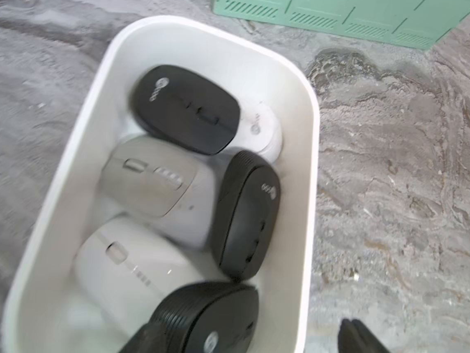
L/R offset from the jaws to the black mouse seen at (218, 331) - Left by 2.0 cm.
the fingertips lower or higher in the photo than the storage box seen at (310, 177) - Lower.
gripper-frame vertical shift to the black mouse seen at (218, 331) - Down by 6.8 cm.
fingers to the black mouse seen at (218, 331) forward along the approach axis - 4.7 cm.
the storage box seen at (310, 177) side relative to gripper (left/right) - Right.
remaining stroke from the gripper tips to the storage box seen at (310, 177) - 12.2 cm.
